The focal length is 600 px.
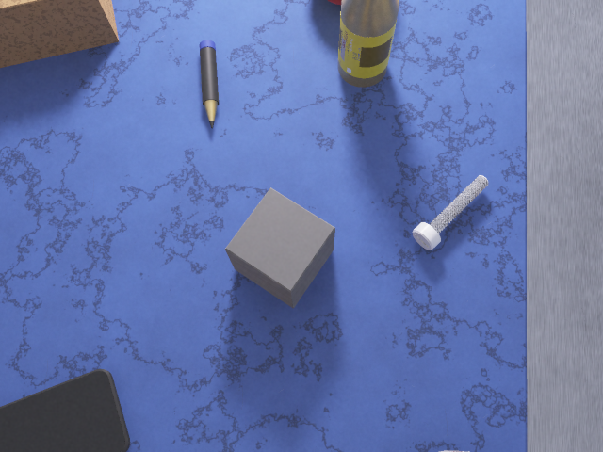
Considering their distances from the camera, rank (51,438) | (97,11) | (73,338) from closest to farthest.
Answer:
1. (51,438)
2. (73,338)
3. (97,11)

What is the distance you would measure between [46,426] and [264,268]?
21.0 centimetres

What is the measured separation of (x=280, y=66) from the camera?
1.904 feet

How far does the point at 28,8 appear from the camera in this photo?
0.525 meters

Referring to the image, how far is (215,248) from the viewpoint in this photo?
1.707ft

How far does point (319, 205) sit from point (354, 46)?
0.140 m

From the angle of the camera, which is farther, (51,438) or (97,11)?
(97,11)

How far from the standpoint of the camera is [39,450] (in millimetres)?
461

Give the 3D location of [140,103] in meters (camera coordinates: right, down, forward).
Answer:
(-0.152, -0.116, 0.570)

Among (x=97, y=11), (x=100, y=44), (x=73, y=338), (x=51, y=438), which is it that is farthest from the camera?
(x=100, y=44)

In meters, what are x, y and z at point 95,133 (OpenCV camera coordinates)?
(-0.192, -0.086, 0.560)

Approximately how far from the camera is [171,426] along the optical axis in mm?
472

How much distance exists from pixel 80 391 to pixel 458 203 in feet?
1.127

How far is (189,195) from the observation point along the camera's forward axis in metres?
0.537

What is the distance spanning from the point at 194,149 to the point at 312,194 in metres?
0.117

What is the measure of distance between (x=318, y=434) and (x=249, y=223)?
0.173 metres

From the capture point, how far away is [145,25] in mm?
599

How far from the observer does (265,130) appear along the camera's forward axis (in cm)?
55.8

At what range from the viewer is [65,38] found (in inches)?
22.42

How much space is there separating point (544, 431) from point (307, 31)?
3.145ft

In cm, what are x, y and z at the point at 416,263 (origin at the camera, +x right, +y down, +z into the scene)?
(9.8, 3.2, 51.2)

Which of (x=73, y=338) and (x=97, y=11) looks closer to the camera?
(x=73, y=338)
